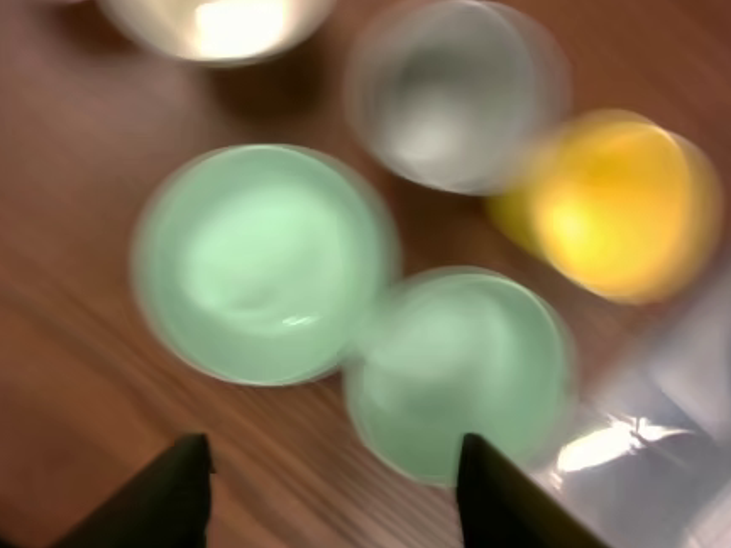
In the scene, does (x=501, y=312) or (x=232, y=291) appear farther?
(x=501, y=312)

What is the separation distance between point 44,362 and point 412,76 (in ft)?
0.861

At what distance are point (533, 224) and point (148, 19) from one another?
221 millimetres

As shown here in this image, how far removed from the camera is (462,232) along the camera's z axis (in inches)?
12.80

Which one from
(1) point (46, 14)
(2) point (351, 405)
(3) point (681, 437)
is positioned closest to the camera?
(1) point (46, 14)

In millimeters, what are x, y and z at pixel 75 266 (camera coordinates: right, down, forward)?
(-161, -4, 296)

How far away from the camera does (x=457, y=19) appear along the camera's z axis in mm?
294

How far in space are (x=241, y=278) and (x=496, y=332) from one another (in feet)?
0.516

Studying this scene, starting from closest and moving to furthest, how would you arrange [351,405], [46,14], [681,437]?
[46,14]
[351,405]
[681,437]

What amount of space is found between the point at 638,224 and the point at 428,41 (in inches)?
5.66

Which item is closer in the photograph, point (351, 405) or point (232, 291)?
point (232, 291)

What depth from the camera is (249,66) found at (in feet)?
0.950

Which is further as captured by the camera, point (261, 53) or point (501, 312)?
point (501, 312)

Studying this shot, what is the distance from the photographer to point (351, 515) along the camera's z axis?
351mm

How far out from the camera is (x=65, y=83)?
277 mm

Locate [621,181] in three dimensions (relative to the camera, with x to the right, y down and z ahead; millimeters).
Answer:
(120, -43, 262)

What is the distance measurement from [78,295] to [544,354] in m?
0.278

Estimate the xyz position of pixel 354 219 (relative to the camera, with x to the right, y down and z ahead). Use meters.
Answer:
(-0.007, -0.031, 0.314)

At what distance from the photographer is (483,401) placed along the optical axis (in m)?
0.348

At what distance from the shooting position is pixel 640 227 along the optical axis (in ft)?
0.869

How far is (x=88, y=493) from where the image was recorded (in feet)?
1.059

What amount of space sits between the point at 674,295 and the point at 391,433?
19.8 centimetres

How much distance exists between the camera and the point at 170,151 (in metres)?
0.292
